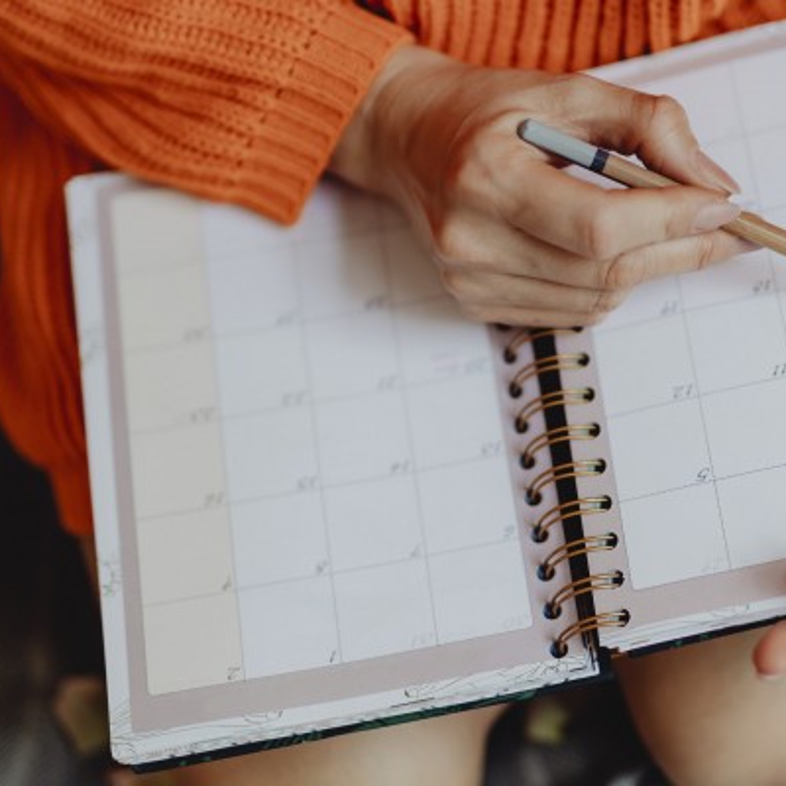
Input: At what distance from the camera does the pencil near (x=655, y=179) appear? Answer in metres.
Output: around 0.630m
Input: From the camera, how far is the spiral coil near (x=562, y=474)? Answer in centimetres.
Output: around 65.4cm
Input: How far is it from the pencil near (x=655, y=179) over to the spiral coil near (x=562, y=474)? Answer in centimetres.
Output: around 11.3cm
